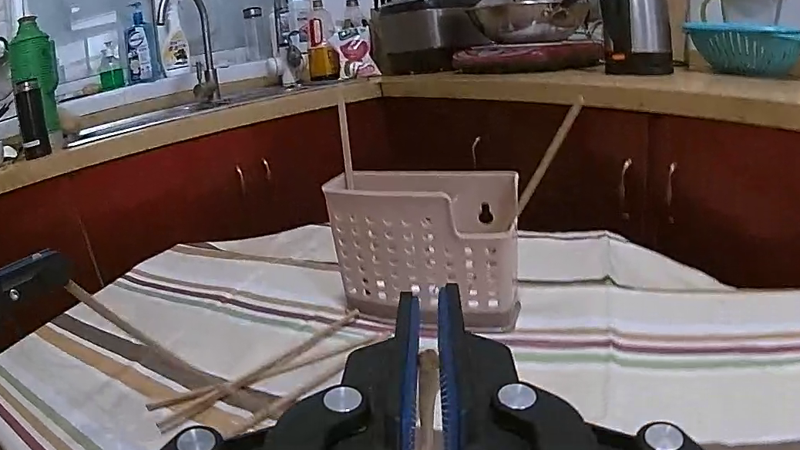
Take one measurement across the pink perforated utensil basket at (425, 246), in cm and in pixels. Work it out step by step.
Real size ≈ 18.4 cm
Opposite edges: (334, 248), (517, 252)
Size in the image = sqrt((517 - 334)^2 + (252 - 248)^2) = 183 px
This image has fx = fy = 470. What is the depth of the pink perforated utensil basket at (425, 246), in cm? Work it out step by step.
Distance from the camera = focal length * real size / size in the image = 470 * 18.4 / 183 = 47.3 cm
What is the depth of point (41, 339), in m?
0.446
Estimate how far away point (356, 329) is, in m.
0.473
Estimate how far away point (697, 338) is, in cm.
38.1
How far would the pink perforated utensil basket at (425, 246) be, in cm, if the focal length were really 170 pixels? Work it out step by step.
Distance from the camera = focal length * real size / size in the image = 170 * 18.4 / 183 = 17.1 cm
